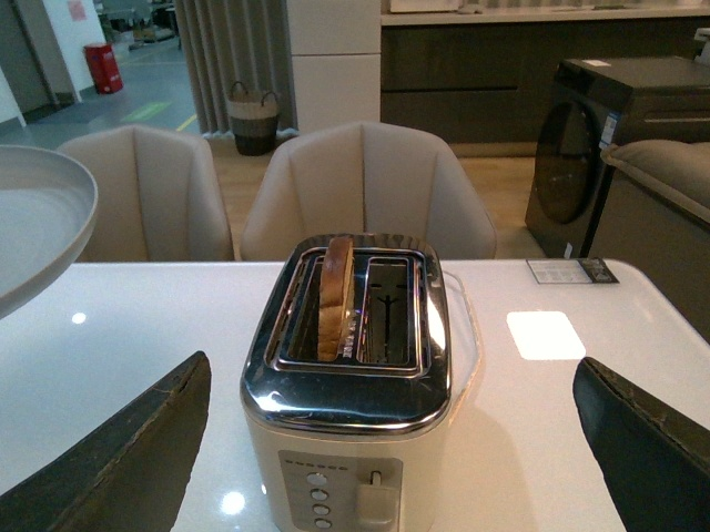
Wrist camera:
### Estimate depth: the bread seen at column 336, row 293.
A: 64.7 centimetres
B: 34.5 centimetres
B

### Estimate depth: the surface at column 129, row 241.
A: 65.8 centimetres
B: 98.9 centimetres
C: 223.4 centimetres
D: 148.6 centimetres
B

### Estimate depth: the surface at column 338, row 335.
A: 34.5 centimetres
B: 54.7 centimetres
A

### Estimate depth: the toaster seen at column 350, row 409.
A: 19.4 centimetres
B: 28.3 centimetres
B

